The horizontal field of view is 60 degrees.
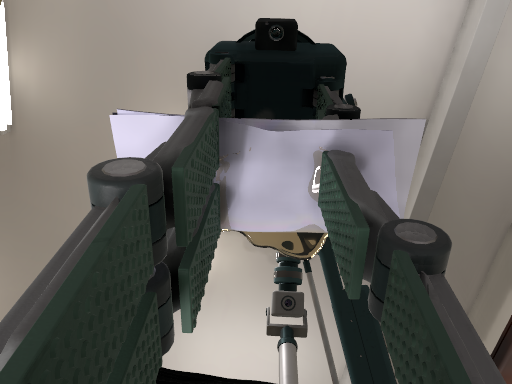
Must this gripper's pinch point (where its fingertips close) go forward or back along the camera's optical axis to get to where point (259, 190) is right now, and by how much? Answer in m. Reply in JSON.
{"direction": "forward", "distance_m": 0.021}

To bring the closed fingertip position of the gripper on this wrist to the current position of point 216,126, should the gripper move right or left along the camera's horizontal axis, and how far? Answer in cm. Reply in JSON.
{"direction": "left", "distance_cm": 2.2}

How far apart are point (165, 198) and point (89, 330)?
0.06m

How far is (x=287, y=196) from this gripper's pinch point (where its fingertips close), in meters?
0.03

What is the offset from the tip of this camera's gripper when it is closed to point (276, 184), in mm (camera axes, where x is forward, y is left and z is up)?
(20, -3, 6)

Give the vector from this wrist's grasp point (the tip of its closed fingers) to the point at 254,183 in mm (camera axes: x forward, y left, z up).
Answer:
(20, 7, 7)

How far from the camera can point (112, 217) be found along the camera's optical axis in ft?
0.32

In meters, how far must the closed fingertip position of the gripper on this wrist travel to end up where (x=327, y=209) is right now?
0.02

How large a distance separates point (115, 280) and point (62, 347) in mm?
26

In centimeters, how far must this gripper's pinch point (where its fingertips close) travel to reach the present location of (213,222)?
2.6

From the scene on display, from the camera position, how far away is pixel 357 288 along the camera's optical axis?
0.14 meters

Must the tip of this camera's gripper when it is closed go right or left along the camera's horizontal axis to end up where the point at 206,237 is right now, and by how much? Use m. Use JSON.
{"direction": "left", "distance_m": 0.025}

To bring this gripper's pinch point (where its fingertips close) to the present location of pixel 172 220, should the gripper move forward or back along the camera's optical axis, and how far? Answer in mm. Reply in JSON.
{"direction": "back", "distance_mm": 33}

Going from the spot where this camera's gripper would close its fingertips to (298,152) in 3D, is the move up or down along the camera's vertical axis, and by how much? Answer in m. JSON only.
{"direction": "up", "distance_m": 0.020}

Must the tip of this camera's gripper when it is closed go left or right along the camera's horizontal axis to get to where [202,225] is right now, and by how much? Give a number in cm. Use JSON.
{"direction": "left", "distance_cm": 2.6}

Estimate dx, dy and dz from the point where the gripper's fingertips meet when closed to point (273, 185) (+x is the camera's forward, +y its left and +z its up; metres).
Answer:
(0.020, -0.002, 0.006)

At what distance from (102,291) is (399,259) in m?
0.07

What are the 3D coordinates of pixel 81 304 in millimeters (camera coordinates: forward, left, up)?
(73, 29, -19)

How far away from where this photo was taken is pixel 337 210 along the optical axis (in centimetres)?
15.9

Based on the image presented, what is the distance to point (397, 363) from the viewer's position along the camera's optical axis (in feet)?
0.37
